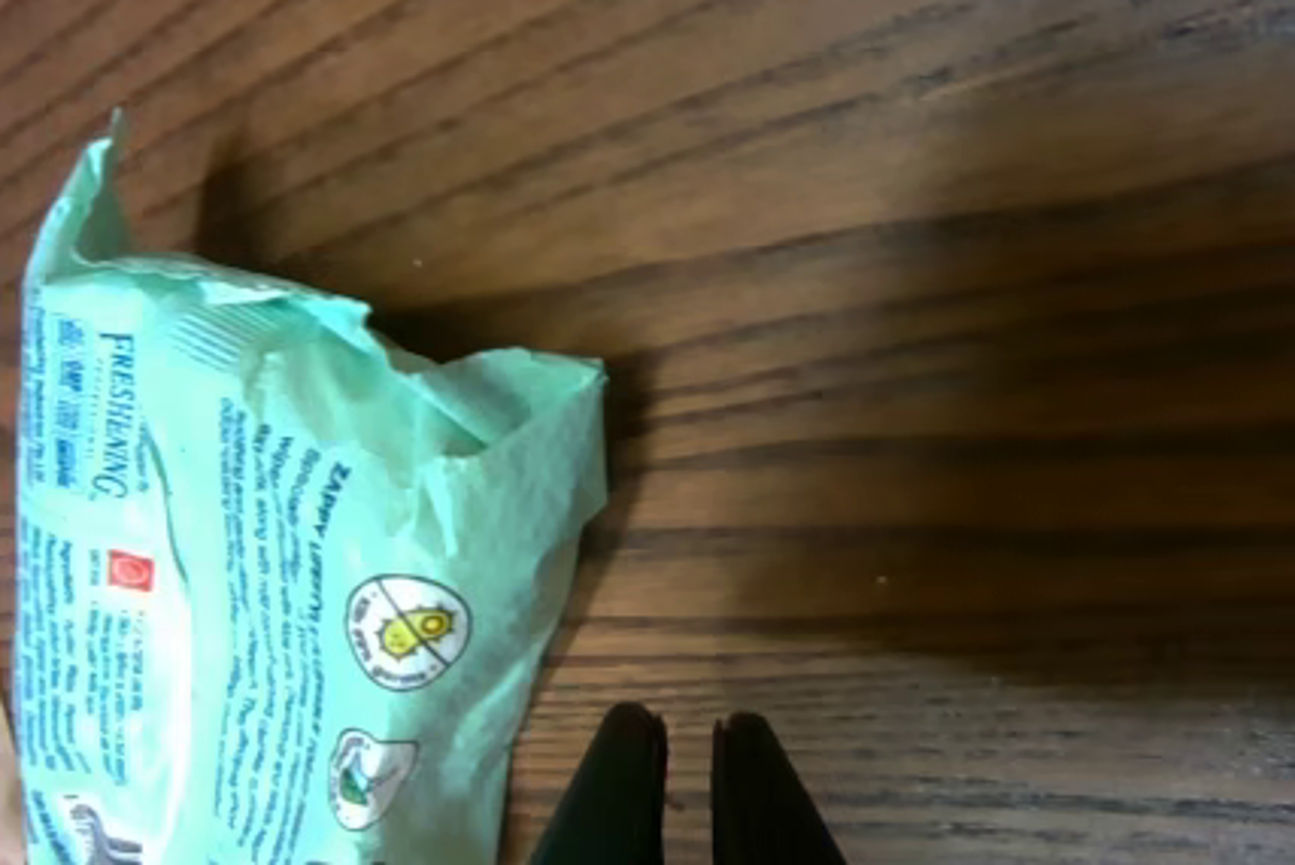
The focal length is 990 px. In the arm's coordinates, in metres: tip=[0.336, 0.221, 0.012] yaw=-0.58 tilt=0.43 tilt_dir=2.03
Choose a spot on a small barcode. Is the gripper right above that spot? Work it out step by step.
Small barcode: at (113, 857)
Spot straight below the gripper: (777, 669)
Offset right in the image ≈ -0.081 m
Offset up in the image ≈ -0.030 m
Image right, in the arm's axes = (cos(yaw), sin(yaw)) = (cos(-0.58), sin(-0.58)) = (0.836, -0.548)
Image up, in the arm's axes = (-sin(yaw), cos(yaw)) = (0.548, 0.836)
Move = offset right · image right + offset up · image up = -0.081 · (0.836, -0.548) + (-0.030) · (0.548, 0.836) = (-0.084, 0.019) m
Target = tip + move = (0.336, 0.221) + (-0.084, 0.019) = (0.252, 0.240) m
Length of the move = √((-0.084)² + 0.019²) = 0.086 m
Lined up (within 0.02 m)? 0.086 ≥ 0.02, so no
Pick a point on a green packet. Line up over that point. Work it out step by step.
Green packet: at (310, 499)
Spot straight below the gripper: (777, 669)
Offset right in the image ≈ -0.041 m
Offset up in the image ≈ 0.024 m
Image right, in the arm's axes = (cos(yaw), sin(yaw)) = (cos(-0.58), sin(-0.58)) = (0.836, -0.548)
Image up, in the arm's axes = (-sin(yaw), cos(yaw)) = (0.548, 0.836)
Move = offset right · image right + offset up · image up = -0.041 · (0.836, -0.548) + 0.024 · (0.548, 0.836) = (-0.021, 0.043) m
Target = tip + move = (0.336, 0.221) + (-0.021, 0.043) = (0.315, 0.264) m
Length of the move = √((-0.021)² + 0.043²) = 0.048 m
Lined up already (within 0.02 m)? 0.048 ≥ 0.02, so no
